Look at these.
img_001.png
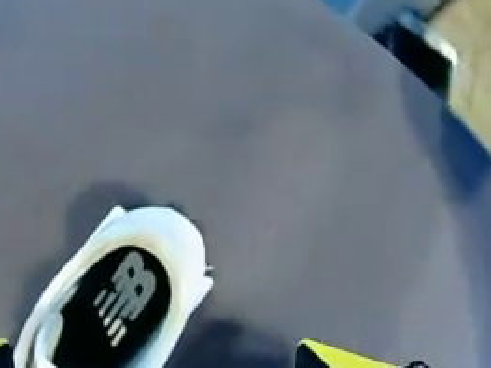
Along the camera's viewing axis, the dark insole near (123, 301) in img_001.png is 235 millimeters out.
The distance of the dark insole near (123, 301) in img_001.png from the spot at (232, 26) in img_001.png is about 252 millimeters.
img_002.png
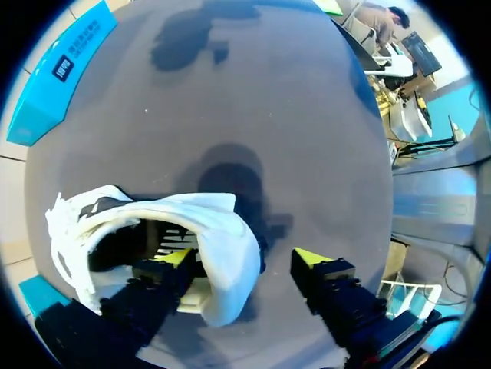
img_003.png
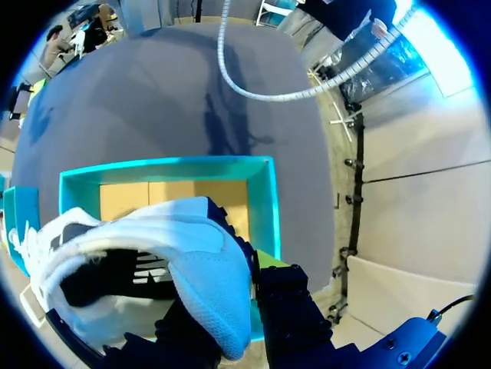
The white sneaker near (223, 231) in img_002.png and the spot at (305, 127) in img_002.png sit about 170 millimeters from each other.
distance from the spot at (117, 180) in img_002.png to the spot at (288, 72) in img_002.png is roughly 282 millimeters
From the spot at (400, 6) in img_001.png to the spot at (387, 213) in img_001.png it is 525 millimeters.
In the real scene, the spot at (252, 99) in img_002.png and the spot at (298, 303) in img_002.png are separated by 283 millimeters, point to point.
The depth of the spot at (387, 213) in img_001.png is 346 millimeters.
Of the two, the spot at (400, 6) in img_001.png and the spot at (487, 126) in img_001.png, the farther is the spot at (487, 126) in img_001.png.
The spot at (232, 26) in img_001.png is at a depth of 342 millimeters.
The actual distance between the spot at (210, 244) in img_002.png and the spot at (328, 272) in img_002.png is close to 59 millimeters.
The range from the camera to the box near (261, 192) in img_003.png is 249 millimeters.
